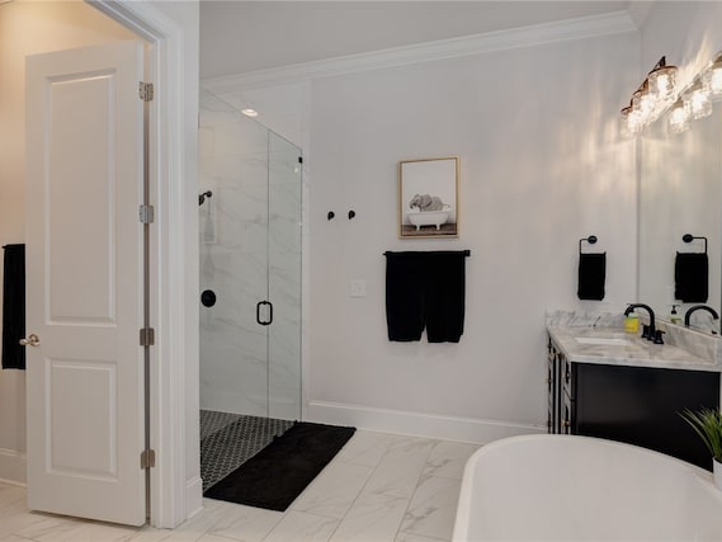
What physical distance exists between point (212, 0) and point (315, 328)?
2.31 metres

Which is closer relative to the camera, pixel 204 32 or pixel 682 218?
pixel 682 218

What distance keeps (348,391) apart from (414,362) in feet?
1.92

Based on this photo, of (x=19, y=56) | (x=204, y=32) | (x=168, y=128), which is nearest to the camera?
(x=168, y=128)

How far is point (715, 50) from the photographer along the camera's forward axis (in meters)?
1.70

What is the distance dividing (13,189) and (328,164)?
6.44 feet

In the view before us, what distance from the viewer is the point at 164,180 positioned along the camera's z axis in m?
1.88

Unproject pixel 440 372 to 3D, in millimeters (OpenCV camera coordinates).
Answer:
(589, 746, 2966)

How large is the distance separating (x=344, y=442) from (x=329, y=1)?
2882 mm

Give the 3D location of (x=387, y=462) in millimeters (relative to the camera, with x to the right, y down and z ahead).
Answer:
(169, 1211, 2554)

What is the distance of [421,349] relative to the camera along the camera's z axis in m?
3.01

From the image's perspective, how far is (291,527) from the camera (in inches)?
75.1

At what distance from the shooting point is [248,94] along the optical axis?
3442mm

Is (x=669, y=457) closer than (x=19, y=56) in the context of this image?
Yes

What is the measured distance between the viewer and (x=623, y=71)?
8.48 ft

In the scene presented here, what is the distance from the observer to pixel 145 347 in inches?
74.2

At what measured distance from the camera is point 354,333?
3.17 m

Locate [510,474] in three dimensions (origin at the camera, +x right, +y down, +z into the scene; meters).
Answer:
(0.61, 0.82, 1.63)

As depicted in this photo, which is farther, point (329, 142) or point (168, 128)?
point (329, 142)

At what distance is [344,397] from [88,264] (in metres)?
2.00

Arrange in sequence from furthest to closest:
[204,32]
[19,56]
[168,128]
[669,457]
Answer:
[204,32], [19,56], [168,128], [669,457]

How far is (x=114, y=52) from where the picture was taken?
1879mm

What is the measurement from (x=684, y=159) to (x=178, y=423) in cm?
277
